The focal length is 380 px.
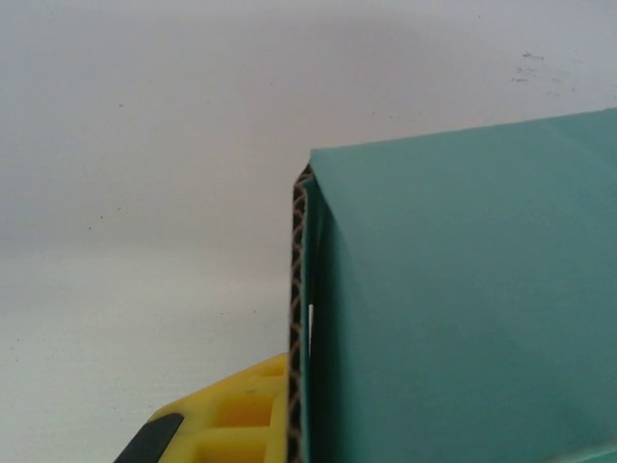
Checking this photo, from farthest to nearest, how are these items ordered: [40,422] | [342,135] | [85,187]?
1. [342,135]
2. [85,187]
3. [40,422]

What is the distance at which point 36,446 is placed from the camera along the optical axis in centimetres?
18.4

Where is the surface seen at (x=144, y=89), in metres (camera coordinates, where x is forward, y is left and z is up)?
(0.239, 0.103, 0.091)

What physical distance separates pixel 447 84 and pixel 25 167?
0.296m

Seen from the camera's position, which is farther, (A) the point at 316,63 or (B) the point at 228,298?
(A) the point at 316,63

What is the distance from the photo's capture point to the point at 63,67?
0.230 metres

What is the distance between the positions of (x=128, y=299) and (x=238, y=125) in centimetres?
12.6

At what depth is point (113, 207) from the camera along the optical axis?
218 millimetres

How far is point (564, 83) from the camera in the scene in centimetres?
32.7

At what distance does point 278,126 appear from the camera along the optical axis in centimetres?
25.5

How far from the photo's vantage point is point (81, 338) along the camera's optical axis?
19.9cm

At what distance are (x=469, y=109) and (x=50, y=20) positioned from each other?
29.8 centimetres

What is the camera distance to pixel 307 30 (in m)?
0.278

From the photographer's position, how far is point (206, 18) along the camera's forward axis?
261 millimetres

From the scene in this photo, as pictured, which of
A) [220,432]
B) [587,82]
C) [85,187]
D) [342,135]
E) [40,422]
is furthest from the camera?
[587,82]

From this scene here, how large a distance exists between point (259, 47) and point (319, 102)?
0.188 ft

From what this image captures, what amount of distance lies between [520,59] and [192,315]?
13.17 inches

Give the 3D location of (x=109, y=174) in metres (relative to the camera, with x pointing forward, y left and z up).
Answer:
(0.222, 0.116, 0.034)

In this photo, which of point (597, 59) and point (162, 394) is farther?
point (597, 59)

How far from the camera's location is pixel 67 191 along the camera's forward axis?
21.4 centimetres

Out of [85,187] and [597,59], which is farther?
[597,59]

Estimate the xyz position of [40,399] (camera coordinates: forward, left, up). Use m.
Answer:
(0.188, 0.133, -0.085)

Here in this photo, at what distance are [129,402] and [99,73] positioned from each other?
7.71 inches
